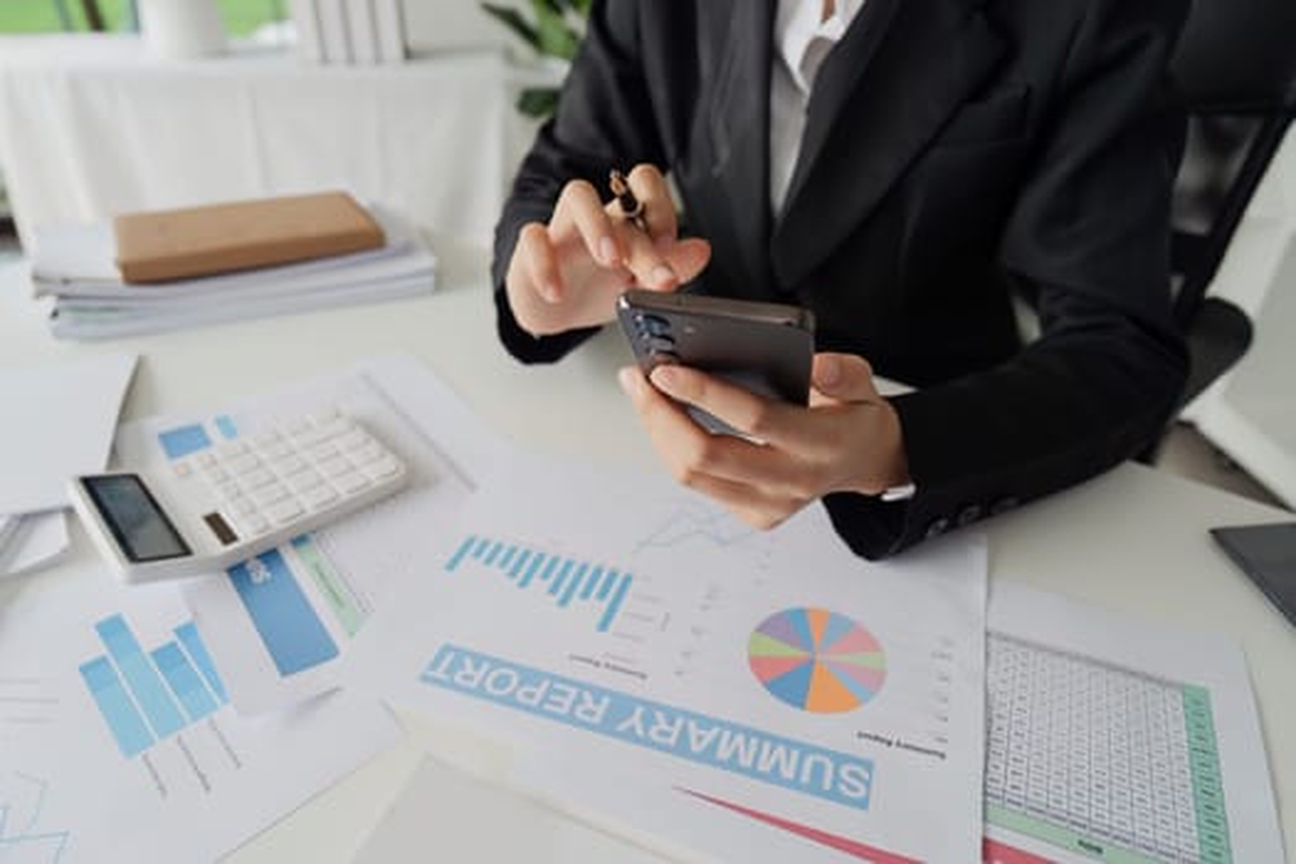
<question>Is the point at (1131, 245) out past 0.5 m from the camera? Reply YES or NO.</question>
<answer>YES</answer>
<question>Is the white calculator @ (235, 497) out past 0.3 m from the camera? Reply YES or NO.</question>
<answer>YES</answer>
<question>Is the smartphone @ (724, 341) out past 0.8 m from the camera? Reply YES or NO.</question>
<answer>NO</answer>
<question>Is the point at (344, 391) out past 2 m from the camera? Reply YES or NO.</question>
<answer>NO</answer>
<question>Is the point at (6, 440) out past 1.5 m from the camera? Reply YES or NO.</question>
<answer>NO</answer>
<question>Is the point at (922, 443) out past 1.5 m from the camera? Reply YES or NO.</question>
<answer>NO</answer>
